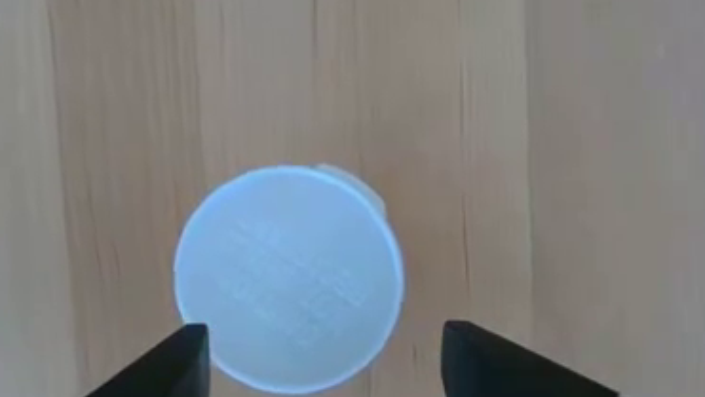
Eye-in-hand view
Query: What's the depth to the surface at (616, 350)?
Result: Looking through the camera, the surface at (616, 350) is about 6.5 inches away.
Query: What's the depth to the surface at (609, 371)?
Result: Looking through the camera, the surface at (609, 371) is about 6.5 inches away.
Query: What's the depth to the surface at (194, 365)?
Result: Looking through the camera, the surface at (194, 365) is about 3.2 inches away.
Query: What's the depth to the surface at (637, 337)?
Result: Looking through the camera, the surface at (637, 337) is about 6.5 inches away.
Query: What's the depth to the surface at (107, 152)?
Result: Looking through the camera, the surface at (107, 152) is about 6.6 inches away.
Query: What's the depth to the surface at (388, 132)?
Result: Looking through the camera, the surface at (388, 132) is about 6.6 inches away.
